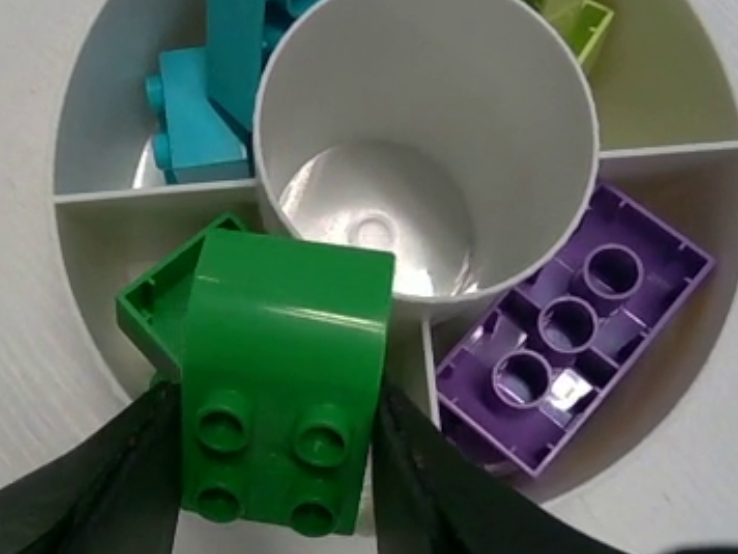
**Question:** Direction in the image for moving the green brick @ 285,312 to the central cup? Answer up or down.
**Answer:** up

**Question:** Lateral alignment with the purple brick @ 533,368: which direction should the gripper move?
**Answer:** right

**Question:** Getting the central cup to the green brick @ 285,312 means moving it which way on screen, right or left?
**Answer:** left

**Question:** Image-space vertical direction of the purple brick @ 533,368 relative to the central cup: up or down?
**Answer:** down

